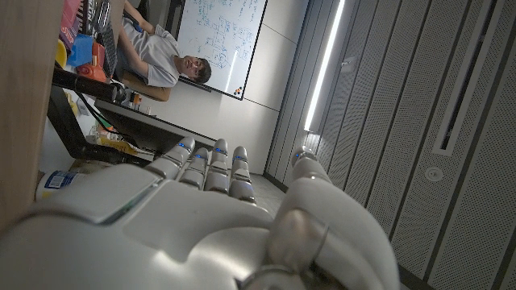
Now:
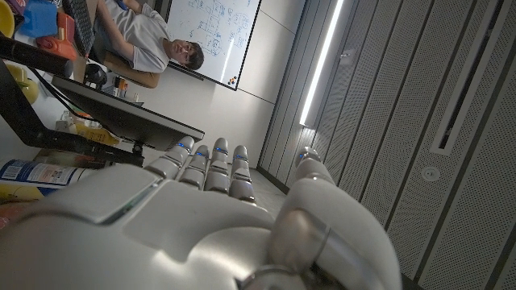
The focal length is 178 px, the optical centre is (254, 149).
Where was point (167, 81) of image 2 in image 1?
[177, 94]
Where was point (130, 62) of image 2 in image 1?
[144, 79]
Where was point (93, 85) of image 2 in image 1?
[115, 101]
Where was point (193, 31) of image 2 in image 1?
[201, 47]
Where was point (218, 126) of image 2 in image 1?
[225, 133]
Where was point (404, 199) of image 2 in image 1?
[409, 199]
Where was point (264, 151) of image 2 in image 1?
[270, 157]
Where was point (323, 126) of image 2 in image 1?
[328, 132]
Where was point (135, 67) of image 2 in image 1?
[149, 83]
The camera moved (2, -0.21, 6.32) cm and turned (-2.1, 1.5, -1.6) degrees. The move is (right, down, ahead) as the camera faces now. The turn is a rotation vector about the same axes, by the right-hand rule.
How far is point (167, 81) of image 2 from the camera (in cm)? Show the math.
Same point in image 1: (177, 94)
Lens distortion: small, but non-square pixels can throw off triangulation
Depth by eye ≈ 187.3 cm
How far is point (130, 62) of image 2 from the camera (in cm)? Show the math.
Same point in image 1: (144, 79)
Lens distortion: small, but non-square pixels can throw off triangulation
Depth by eye ≈ 126.4 cm
